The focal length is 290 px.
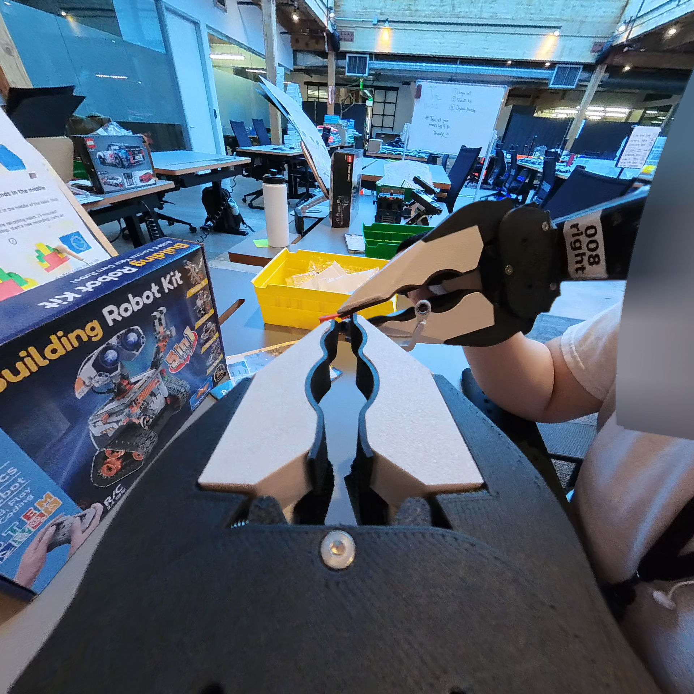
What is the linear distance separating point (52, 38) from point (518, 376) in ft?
18.538

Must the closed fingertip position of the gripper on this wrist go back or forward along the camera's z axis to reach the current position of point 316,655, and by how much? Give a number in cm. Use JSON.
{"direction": "back", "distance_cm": 11.3}

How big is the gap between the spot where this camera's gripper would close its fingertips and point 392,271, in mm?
41

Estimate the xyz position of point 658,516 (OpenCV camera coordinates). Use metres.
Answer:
(0.281, 0.153, 0.263)

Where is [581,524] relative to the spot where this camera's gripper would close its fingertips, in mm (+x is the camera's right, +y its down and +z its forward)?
(276, 223, 189)

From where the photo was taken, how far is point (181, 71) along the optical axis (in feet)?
16.215

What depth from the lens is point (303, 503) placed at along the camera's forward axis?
341mm

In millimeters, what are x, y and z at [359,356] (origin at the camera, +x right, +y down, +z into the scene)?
(4, 3, 105)

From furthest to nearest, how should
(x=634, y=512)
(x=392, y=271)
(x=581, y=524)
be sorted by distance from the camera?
(x=581, y=524)
(x=634, y=512)
(x=392, y=271)

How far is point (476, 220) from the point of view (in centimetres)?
18.0

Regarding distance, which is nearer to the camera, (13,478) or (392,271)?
(392,271)

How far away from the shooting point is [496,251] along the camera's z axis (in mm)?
187

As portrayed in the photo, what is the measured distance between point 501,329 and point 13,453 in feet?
1.201

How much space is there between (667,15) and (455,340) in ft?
25.370

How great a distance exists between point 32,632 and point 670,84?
875.1 centimetres

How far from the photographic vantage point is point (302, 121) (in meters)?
1.221

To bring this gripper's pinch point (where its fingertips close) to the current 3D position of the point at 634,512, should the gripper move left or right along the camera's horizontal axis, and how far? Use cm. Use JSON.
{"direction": "right", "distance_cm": 27.9}

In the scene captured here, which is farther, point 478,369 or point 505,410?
point 505,410

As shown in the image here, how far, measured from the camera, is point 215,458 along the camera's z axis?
70mm

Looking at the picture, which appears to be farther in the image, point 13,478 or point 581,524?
point 581,524

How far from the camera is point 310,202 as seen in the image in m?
1.340

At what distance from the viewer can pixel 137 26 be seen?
13.494 feet

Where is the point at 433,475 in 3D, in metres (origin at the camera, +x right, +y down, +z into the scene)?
(0.020, 0.029, 0.066)

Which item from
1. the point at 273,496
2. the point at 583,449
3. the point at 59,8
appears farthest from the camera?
the point at 59,8

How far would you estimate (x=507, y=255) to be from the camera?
7.32 inches

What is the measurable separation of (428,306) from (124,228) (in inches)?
152.40

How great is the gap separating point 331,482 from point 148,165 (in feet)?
7.611
